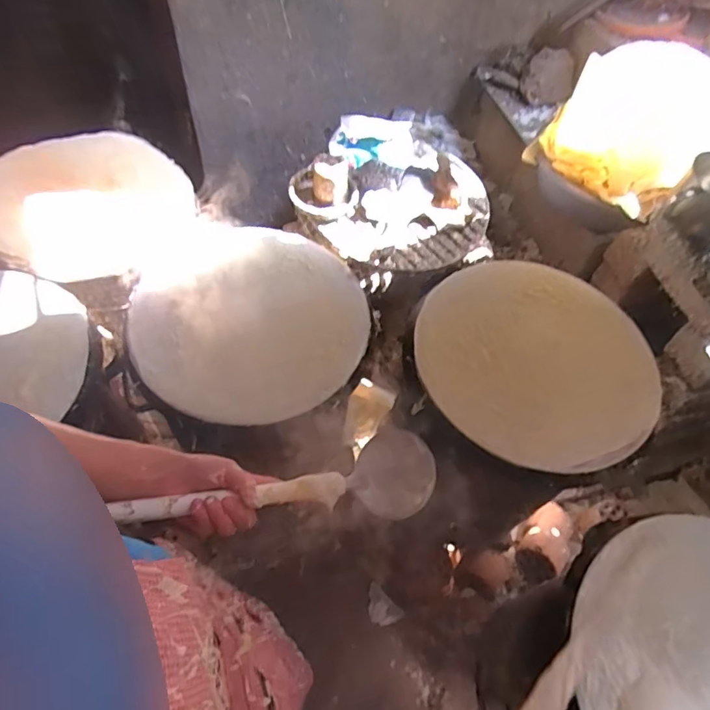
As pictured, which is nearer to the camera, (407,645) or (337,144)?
(337,144)

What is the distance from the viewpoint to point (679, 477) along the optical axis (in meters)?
1.297

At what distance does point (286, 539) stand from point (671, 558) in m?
0.978

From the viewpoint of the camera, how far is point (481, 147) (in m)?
1.553

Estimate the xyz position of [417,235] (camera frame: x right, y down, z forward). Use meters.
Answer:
(0.122, -0.235, 0.985)

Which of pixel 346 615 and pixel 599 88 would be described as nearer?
pixel 599 88

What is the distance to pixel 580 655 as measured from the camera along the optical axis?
585mm

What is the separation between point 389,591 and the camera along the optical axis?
1.289 metres

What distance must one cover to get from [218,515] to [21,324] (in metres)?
0.513

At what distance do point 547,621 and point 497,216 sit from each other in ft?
3.487

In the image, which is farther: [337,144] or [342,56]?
[342,56]

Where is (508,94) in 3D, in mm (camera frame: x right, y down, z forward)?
(454, -773, 1486)

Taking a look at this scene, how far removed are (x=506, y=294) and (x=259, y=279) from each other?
41.3 cm

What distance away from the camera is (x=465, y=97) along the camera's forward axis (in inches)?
62.17

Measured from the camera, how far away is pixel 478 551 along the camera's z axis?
1.122 metres

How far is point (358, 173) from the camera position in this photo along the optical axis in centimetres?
101.0

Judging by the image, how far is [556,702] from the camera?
21.84 inches

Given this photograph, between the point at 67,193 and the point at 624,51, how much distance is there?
1215 millimetres

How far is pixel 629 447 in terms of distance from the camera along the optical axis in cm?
72.6

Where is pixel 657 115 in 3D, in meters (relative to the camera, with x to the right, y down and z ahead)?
(0.664, -0.525, 1.098)

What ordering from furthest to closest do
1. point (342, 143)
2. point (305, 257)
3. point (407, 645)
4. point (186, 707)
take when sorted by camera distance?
point (407, 645), point (342, 143), point (305, 257), point (186, 707)

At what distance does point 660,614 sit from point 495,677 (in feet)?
1.284

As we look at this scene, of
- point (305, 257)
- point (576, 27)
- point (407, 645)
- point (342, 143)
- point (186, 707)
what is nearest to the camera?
point (186, 707)
